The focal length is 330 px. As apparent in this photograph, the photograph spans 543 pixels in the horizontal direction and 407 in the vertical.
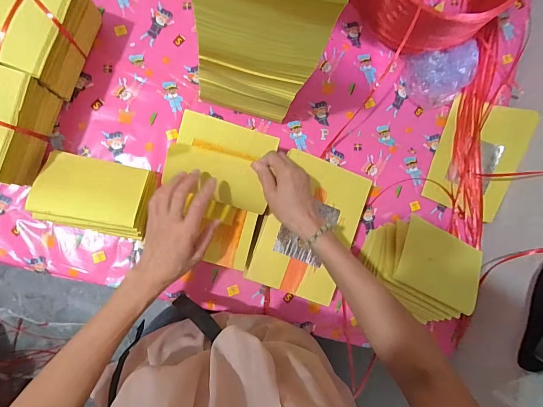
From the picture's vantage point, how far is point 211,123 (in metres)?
0.530

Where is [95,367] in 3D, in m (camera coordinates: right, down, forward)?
(-0.196, 0.182, 0.356)

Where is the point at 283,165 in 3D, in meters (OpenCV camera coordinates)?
(0.015, -0.053, 0.458)

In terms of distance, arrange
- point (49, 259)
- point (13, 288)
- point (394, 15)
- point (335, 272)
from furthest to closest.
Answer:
point (13, 288) → point (394, 15) → point (49, 259) → point (335, 272)

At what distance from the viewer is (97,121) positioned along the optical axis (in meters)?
0.581

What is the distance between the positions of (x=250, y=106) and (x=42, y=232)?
42.7 cm

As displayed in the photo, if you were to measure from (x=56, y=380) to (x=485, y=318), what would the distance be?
0.680m

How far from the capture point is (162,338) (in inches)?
18.51

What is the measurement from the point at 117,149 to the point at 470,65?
0.682 metres

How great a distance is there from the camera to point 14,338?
1192mm

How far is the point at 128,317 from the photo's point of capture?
38.8 cm

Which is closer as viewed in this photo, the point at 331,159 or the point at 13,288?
the point at 331,159

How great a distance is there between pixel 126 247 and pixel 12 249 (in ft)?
0.614

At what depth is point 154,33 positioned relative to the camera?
1.988 ft

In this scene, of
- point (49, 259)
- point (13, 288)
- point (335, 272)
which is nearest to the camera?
point (335, 272)

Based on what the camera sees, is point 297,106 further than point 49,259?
Yes

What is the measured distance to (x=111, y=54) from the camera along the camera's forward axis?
0.589m

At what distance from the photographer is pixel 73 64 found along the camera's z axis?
542 millimetres

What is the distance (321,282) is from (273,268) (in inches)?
3.36

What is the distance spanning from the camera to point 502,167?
70.0cm

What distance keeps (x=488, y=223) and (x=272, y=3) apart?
2.077 ft

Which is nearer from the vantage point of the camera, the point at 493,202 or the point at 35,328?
the point at 493,202

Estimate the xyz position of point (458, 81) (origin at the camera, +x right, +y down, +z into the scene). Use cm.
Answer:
(35.5, -23.4, 65.0)
